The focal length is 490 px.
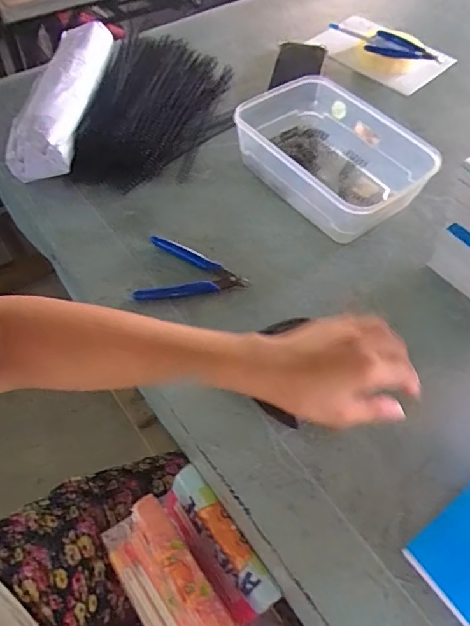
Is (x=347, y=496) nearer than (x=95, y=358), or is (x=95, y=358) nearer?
(x=95, y=358)

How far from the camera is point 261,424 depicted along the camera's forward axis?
0.458 meters

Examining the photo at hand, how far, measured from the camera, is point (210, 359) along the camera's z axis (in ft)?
1.170

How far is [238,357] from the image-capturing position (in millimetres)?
355

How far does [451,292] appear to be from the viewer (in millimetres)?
565

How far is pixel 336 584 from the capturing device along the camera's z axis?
0.387 meters

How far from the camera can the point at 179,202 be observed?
0.636 metres

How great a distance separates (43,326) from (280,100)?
498 millimetres

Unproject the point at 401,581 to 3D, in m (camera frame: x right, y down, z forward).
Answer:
(0.131, 0.212, 0.387)

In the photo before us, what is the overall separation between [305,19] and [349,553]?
1040mm

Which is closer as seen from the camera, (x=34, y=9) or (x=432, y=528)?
(x=432, y=528)

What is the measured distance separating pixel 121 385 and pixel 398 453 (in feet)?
0.845

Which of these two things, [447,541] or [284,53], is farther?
[284,53]

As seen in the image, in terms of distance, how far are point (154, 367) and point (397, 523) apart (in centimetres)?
24.5

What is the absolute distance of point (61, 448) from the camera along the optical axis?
1434mm

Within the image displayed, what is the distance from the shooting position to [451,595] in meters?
0.383

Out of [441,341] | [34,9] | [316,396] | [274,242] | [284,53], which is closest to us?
[316,396]

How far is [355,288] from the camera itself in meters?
0.560

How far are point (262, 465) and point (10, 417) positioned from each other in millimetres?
1242

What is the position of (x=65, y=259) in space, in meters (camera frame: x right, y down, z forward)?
(-0.213, -0.068, 0.616)

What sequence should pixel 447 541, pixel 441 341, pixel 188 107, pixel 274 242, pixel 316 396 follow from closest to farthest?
pixel 316 396, pixel 447 541, pixel 441 341, pixel 274 242, pixel 188 107

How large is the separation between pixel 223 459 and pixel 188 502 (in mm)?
89

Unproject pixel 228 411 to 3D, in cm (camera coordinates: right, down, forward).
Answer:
(-0.6, 9.4, 46.5)
